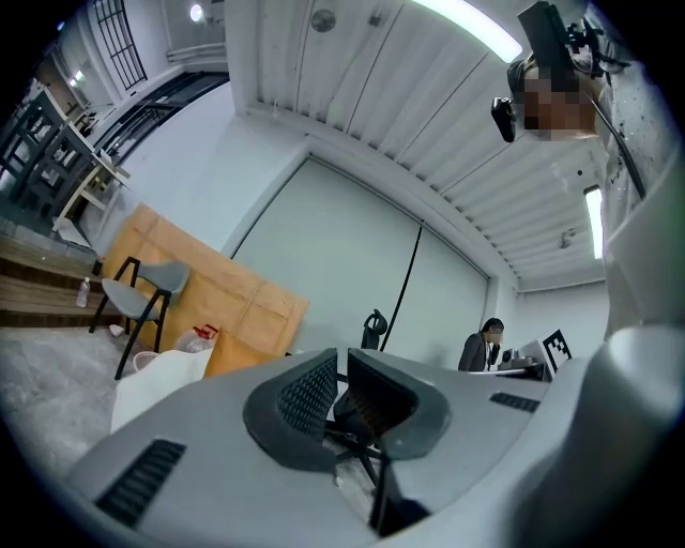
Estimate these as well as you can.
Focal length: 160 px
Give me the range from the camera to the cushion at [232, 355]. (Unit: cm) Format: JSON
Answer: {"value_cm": 52}
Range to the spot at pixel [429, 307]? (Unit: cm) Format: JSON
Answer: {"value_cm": 180}
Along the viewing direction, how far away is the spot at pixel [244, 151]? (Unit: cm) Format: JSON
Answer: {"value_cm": 136}
